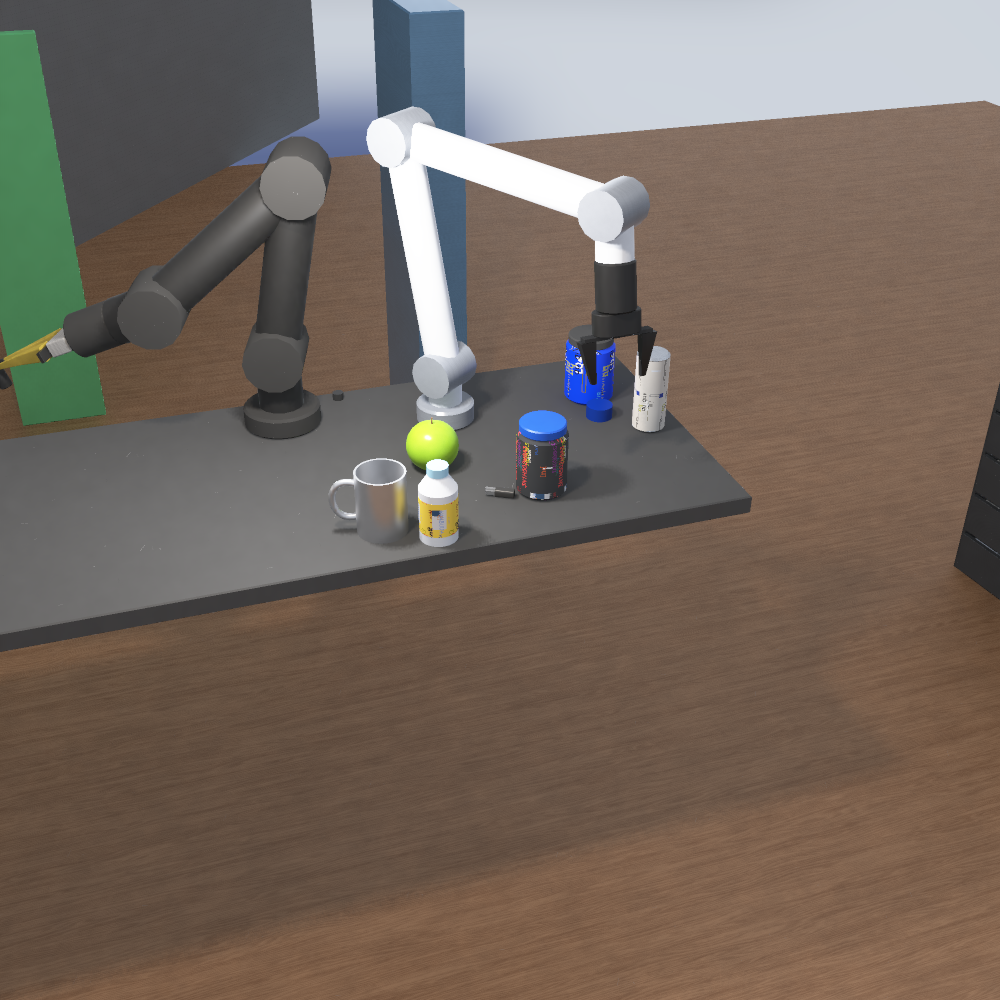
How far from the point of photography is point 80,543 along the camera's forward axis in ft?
5.504

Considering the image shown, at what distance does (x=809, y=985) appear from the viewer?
6.746ft

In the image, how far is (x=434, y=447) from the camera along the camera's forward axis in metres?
1.805

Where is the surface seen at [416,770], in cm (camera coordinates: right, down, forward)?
(-17.1, 55.4, 248.0)

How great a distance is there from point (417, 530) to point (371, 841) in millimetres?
871

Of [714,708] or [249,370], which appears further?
[714,708]

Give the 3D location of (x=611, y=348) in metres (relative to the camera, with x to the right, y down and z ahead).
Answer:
(0.184, -0.250, 1.998)

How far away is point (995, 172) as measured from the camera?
5.995 meters

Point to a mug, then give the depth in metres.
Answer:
(377, 500), 1.645 metres

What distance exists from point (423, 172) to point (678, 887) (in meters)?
1.351

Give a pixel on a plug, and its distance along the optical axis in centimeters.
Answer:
(500, 492), 178.0 centimeters

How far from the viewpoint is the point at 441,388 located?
191.5 cm

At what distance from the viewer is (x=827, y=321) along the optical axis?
174.35 inches

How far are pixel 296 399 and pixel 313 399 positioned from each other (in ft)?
0.145

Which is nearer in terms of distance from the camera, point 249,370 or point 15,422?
point 249,370

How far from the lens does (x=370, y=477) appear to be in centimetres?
170.1

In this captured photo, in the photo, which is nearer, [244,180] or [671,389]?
[671,389]

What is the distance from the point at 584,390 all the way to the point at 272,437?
51.8 centimetres

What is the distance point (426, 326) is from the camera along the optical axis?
189.0cm
